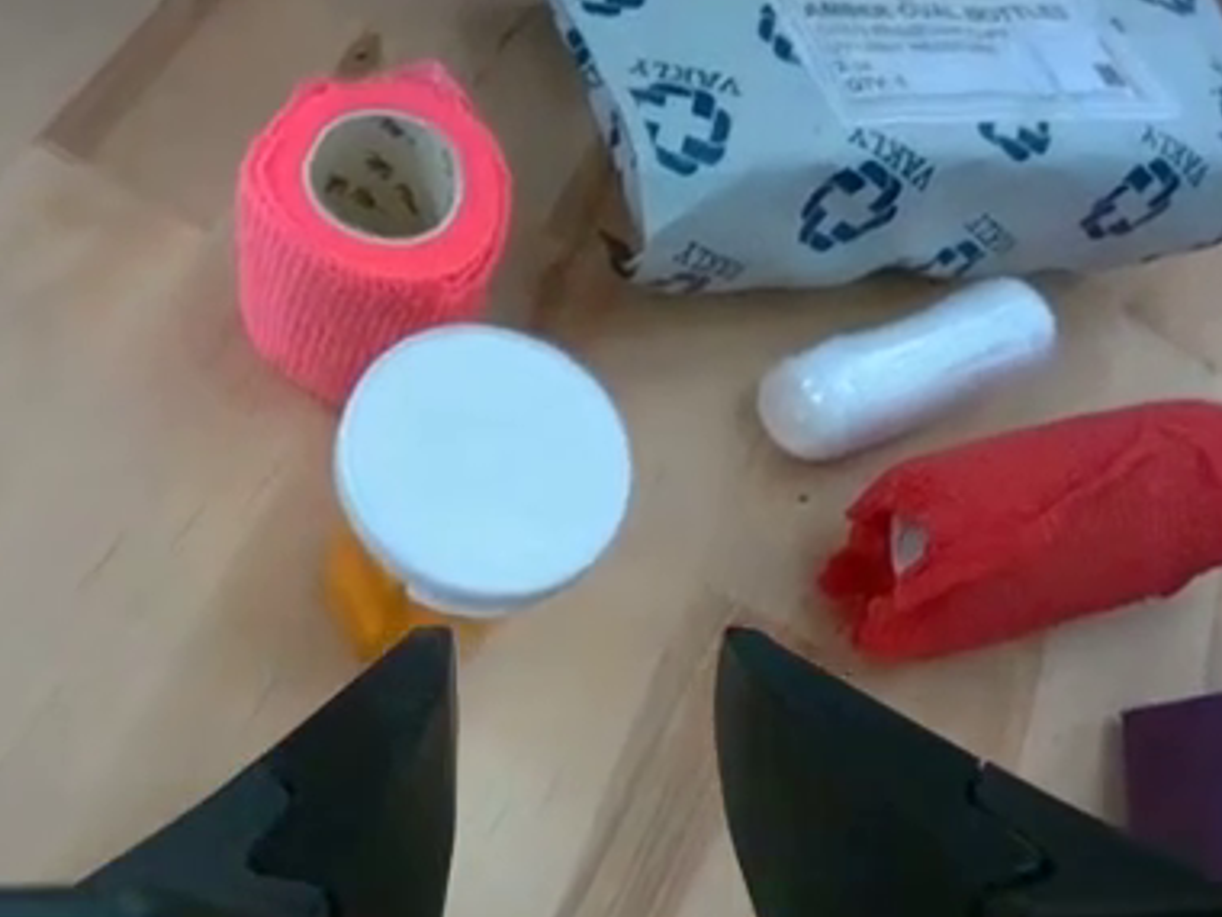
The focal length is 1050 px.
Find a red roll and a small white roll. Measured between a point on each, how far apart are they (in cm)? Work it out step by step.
Red roll: pixel (1056, 526), depth ≈ 22.7 cm
Small white roll: pixel (905, 371), depth ≈ 24.8 cm
Difference across the image ≈ 4.4 cm
Depth difference = 24.8 - 22.7 = 2.1 cm
Distance = sqrt(difference across the image^2 + depth difference^2) = sqrt(4.4^2 + 2.1^2) = 4.9 cm
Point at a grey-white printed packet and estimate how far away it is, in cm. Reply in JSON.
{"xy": [905, 78], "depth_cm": 24.3}
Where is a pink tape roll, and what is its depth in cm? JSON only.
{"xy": [374, 226], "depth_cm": 20.4}
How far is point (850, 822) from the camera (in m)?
0.07
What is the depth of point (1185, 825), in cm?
22.1
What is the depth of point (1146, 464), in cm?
23.8
